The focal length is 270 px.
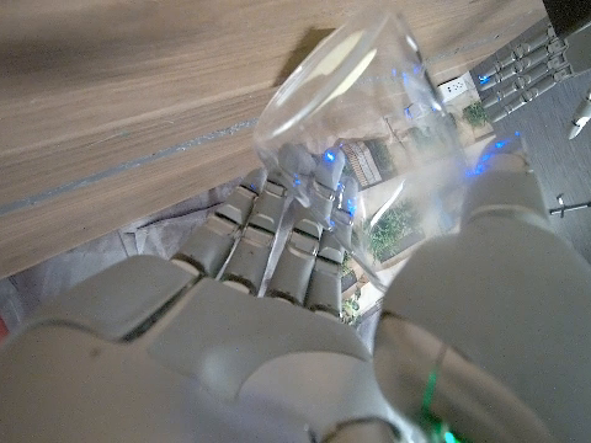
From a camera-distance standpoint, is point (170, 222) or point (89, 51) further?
point (170, 222)

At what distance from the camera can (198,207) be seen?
581 mm

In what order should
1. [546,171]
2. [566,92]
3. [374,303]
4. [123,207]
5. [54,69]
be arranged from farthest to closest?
[546,171]
[566,92]
[374,303]
[123,207]
[54,69]

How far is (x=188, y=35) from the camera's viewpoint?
0.183 meters

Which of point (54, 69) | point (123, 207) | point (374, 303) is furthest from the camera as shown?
point (374, 303)

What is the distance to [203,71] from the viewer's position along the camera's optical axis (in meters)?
0.224

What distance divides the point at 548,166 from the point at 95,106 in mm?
2421

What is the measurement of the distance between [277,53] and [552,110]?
2.195m

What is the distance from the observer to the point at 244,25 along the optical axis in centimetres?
19.9

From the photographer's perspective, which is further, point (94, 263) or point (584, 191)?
point (584, 191)

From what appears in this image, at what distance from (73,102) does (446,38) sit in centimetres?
53.1

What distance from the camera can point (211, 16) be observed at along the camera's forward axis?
0.584 feet

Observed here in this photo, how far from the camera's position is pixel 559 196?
1.781 meters

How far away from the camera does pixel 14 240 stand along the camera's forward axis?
1.082 feet

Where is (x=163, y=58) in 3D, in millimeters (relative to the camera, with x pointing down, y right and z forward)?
(-100, -88, 189)

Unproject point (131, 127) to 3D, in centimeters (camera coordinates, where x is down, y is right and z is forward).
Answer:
(-7.4, -14.1, 24.2)

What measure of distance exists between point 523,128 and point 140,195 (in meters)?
2.318

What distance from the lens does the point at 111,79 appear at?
18.4cm

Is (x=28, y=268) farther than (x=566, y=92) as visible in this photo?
No

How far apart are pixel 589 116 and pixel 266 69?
498mm

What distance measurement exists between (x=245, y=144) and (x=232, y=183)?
0.191m

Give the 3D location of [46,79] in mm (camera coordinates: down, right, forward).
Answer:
(-73, -140, 160)

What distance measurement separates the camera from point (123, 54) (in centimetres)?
17.1
